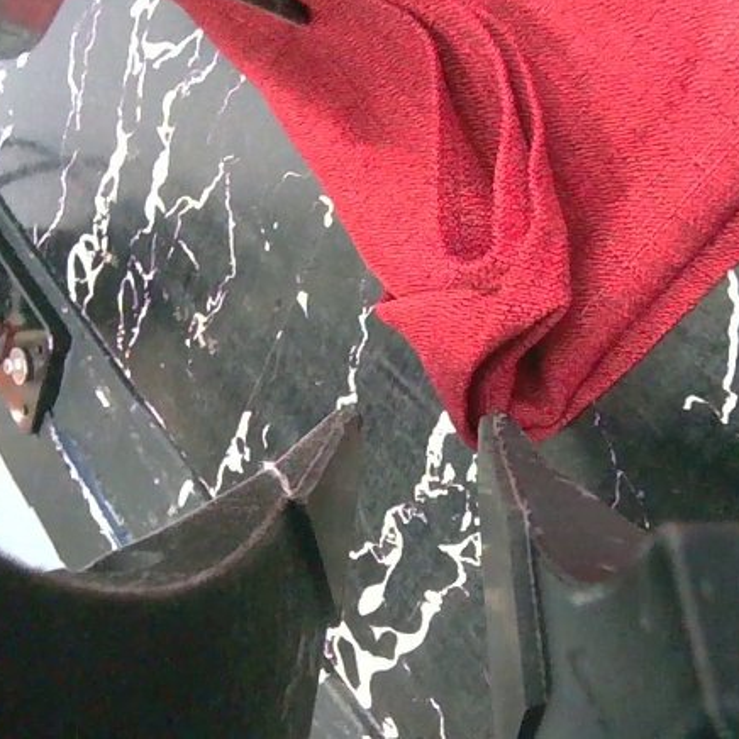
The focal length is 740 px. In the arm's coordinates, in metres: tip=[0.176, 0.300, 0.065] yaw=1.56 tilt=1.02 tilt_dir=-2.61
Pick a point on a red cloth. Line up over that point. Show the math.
Red cloth: pixel (573, 95)
Where the gripper would land: (533, 402)
Gap right in the picture: about 0.012 m
Gap up in the picture: about 0.072 m
Picture right, in the arm's axes = (cos(yaw), sin(yaw)) = (cos(1.56), sin(1.56)) = (0.011, 1.000)
Picture up, in the arm's axes = (-sin(yaw), cos(yaw)) = (-1.000, 0.011)
Move = gap right * picture right + gap up * picture up = 0.012 * (0.011, 1.000) + 0.072 * (-1.000, 0.011) = (-0.072, 0.013) m
New position = tip + move = (0.176, 0.300) + (-0.072, 0.013) = (0.104, 0.313) m
Length of the move = sqrt((-0.072)^2 + 0.013^2) = 0.073 m
Lined up before the move (within 0.02 m)? 0.073 >= 0.02, so no
